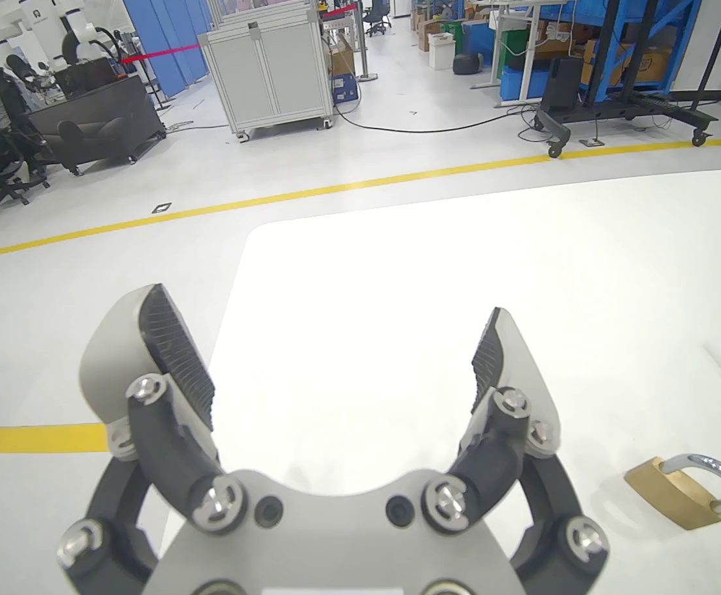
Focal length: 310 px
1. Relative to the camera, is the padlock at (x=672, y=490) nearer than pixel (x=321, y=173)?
yes
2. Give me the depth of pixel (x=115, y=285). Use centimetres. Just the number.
146.6
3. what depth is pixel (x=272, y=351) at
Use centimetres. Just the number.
29.5
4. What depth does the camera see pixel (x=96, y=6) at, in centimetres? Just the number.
359.6
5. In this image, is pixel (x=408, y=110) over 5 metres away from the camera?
no
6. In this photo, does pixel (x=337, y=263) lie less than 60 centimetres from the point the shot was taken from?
yes
